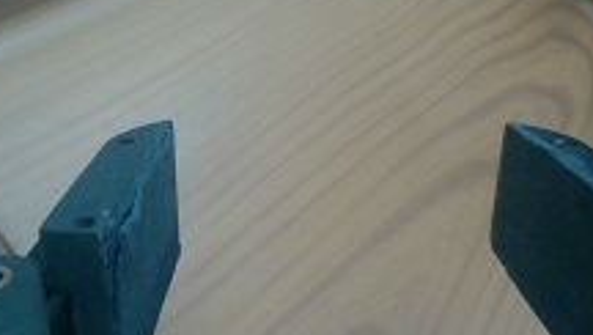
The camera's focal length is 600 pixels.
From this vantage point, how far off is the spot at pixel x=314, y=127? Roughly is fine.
20 centimeters.
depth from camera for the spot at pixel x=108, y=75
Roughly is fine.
17 centimeters.
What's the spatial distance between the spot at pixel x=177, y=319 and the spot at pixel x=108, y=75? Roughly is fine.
7 centimeters.
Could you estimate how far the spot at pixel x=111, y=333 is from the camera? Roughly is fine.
7 centimeters.
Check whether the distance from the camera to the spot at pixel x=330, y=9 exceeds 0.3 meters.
No.
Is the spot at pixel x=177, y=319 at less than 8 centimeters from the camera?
No.
